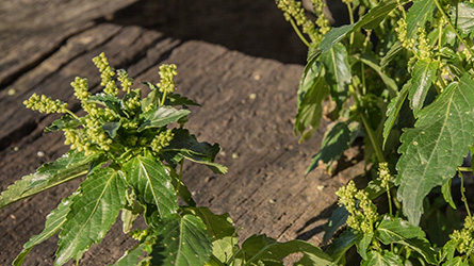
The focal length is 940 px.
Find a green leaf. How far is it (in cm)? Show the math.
Pixel: (437, 143)
Edges: (404, 211), (471, 79)
Span in the image = √((471 − 404)² + (211 − 79)²) = 148 px
Physical span ≈ 6.3 cm
Distance = focal length × physical span ÷ span in the image = 940 × 6.3 ÷ 148 = 40.0 cm
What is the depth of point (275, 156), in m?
0.632
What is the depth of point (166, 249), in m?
0.376
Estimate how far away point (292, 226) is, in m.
0.564
